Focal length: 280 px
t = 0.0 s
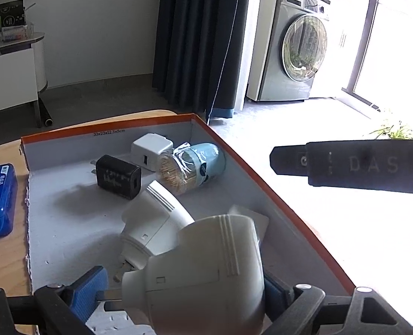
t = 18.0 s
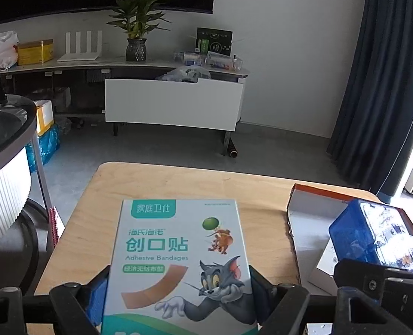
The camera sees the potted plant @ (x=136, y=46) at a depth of 1.26 m.
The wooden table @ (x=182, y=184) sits 0.45 m from the camera.
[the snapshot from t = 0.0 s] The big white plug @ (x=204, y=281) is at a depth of 0.10 m.
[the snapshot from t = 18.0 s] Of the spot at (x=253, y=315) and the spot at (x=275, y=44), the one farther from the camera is the spot at (x=275, y=44).
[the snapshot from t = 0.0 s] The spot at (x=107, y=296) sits 0.11 m from the camera.
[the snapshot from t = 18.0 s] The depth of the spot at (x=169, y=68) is 1.20 m.
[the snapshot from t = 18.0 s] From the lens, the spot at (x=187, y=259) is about 0.12 m away.
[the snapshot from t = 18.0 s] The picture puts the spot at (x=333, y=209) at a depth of 0.41 m.
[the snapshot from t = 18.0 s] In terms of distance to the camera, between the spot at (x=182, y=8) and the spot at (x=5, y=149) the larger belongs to the spot at (x=182, y=8).
